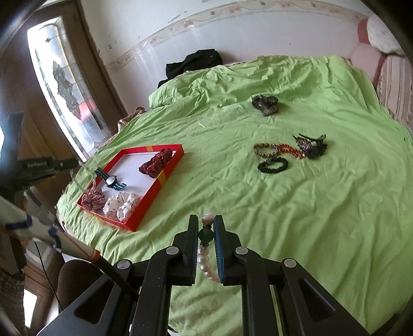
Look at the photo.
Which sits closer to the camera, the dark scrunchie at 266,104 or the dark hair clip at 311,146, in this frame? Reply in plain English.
The dark hair clip is nearer the lens.
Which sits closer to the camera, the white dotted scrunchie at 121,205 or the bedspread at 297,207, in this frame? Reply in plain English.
The bedspread is nearer the lens.
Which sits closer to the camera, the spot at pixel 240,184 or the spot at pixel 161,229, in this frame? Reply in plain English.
The spot at pixel 161,229 is nearer the lens.
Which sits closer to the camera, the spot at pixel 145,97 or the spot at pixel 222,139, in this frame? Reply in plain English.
The spot at pixel 222,139 is nearer the lens.
